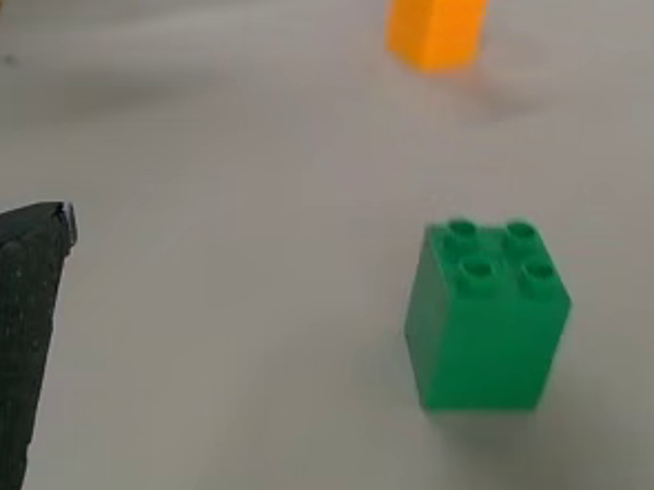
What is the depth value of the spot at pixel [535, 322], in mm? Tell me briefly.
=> The distance between the lens and the spot at pixel [535, 322] is 223 mm.
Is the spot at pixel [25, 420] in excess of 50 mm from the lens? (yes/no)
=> Yes
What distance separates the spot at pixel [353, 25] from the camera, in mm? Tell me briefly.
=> The camera sees the spot at pixel [353, 25] at a depth of 428 mm.
